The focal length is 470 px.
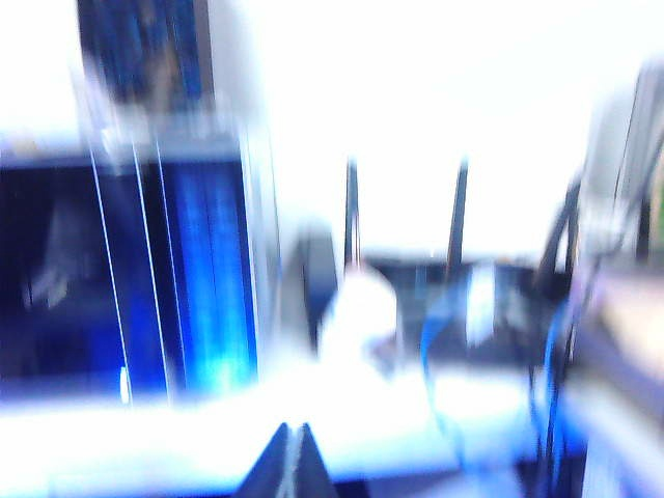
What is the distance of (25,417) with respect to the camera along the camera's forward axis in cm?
49.8

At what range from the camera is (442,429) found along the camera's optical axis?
517mm

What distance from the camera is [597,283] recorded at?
0.620 m

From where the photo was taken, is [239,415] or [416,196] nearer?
[239,415]

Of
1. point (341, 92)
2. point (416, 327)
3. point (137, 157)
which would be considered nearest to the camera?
point (137, 157)

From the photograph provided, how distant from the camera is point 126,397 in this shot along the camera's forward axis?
51.9 cm

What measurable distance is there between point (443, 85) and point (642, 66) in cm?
44.2

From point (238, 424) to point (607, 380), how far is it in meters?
0.371

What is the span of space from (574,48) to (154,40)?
776mm

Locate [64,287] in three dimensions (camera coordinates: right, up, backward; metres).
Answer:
(-0.278, -0.041, -0.483)

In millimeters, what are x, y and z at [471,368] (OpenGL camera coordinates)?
(151, -138, -537)

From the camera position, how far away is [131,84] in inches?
34.99

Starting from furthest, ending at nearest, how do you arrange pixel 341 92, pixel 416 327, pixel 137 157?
pixel 341 92, pixel 416 327, pixel 137 157

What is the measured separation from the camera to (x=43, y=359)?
0.506 m

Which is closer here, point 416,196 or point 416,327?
point 416,327

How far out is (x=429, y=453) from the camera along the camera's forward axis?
0.526 metres

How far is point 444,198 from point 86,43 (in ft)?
2.373

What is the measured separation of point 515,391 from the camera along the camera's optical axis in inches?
20.68

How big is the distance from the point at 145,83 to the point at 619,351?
0.869 metres

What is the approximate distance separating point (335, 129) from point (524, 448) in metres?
0.588

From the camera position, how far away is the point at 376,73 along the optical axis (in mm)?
840

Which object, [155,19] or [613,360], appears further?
[155,19]

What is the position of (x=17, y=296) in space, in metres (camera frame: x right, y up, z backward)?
(-0.327, -0.050, -0.483)
